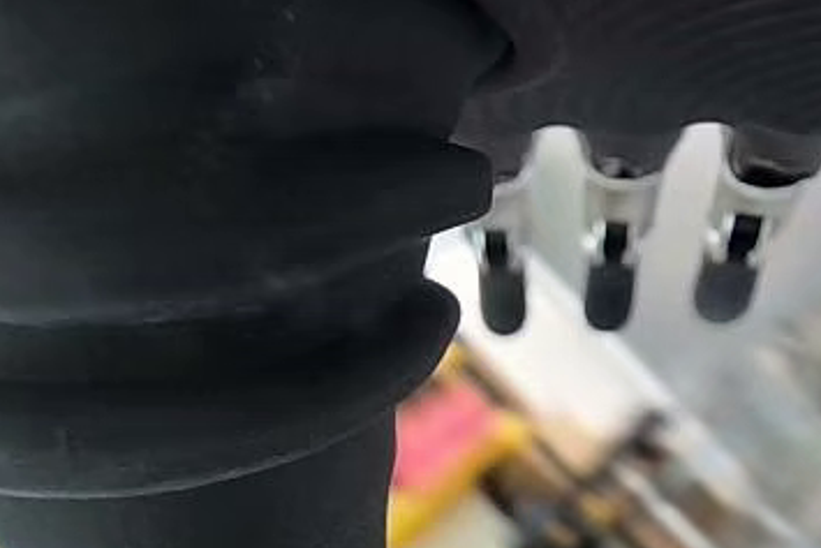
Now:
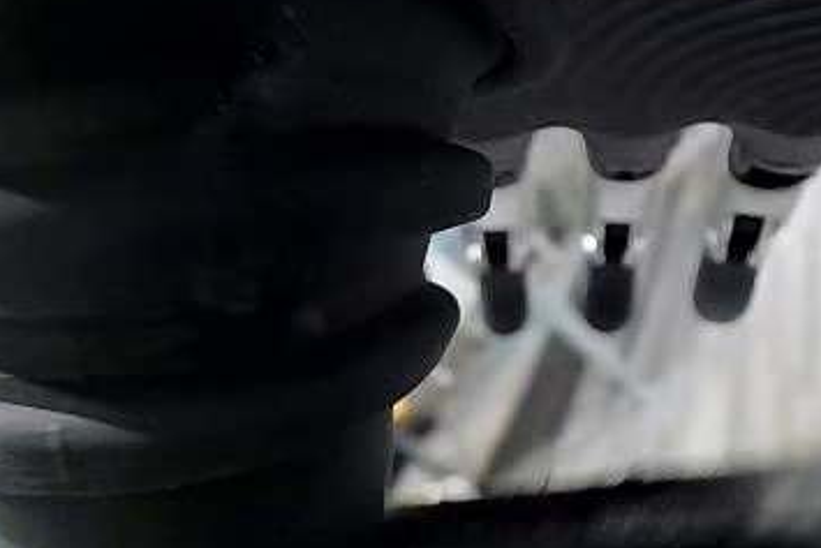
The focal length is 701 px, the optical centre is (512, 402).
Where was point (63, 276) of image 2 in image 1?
on the gripper
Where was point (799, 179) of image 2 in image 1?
on the gripper
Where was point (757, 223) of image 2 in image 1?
on the gripper
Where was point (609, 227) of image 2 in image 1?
on the gripper
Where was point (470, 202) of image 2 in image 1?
on the gripper
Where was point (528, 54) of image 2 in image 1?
on the gripper
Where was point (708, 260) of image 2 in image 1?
on the gripper
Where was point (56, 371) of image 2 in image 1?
on the gripper
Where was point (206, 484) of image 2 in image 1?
on the gripper
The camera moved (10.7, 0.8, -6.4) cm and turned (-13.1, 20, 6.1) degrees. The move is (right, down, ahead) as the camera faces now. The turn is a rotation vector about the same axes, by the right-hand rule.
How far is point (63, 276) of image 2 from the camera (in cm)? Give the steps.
Match in image 1: it moves with the camera, so can't triangulate
Depth by eye: about 5.0 cm
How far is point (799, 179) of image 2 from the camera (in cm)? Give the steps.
Match in image 1: it moves with the camera, so can't triangulate
Depth by eye: about 13.1 cm
